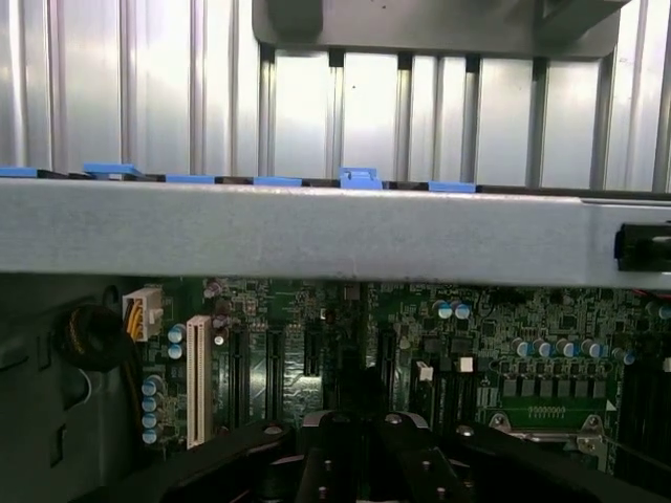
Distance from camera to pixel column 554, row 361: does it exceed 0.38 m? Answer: no
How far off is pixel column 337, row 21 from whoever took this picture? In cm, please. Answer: 22.9 cm
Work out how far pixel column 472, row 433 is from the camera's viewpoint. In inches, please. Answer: 4.0 in
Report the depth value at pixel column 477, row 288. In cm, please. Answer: 22.9 cm
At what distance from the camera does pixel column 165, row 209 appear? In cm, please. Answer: 7.2 cm
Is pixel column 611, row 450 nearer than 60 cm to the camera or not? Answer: yes
